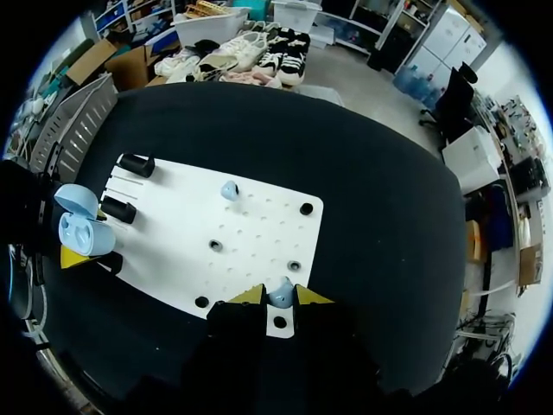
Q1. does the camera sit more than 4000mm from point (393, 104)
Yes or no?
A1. No

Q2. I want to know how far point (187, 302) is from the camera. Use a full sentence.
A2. In camera coordinates, point (187, 302) has a depth of 157mm.

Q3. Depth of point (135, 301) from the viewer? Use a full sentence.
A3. The estimated depth of point (135, 301) from the camera is 152mm.

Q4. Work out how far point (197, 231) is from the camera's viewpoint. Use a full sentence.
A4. Measured from the camera, point (197, 231) is 177mm away.

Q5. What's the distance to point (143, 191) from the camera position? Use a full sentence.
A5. In this image, the depth of point (143, 191) is roughly 178mm.

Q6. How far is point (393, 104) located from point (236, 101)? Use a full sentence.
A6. A straight line from point (393, 104) to point (236, 101) would be 2169mm long.

